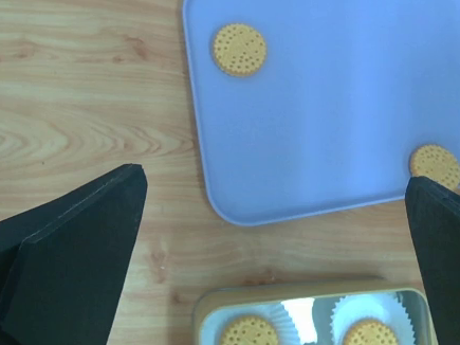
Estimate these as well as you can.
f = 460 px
> From the camera's viewpoint, on which side of the cookie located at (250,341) is the paper liner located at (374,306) located: right or left?
right
> Would turning the camera to the right make the paper liner drift toward the edge of the frame?
no
